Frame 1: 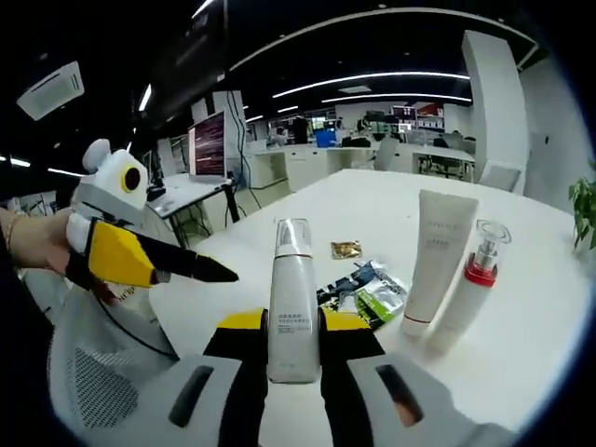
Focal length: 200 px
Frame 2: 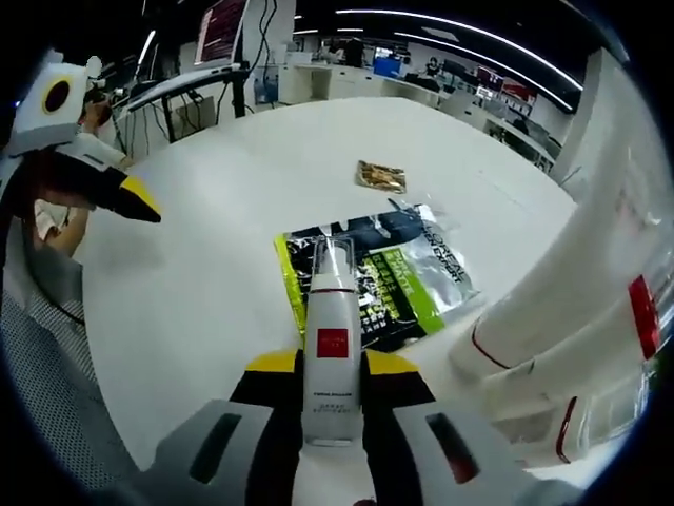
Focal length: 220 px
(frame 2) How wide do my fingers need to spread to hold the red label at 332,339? 0.6 inches
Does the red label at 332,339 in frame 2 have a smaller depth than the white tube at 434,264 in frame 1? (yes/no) yes
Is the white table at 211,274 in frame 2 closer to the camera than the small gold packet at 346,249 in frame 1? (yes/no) yes
